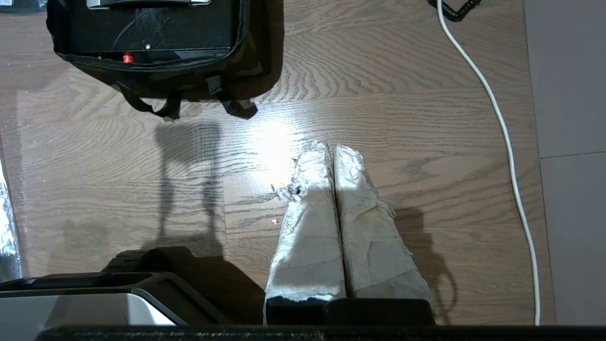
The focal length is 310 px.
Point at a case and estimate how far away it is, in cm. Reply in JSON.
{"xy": [147, 29], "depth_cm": 46.7}
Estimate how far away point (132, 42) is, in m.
0.470
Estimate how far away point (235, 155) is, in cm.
60.3
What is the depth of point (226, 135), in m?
0.605
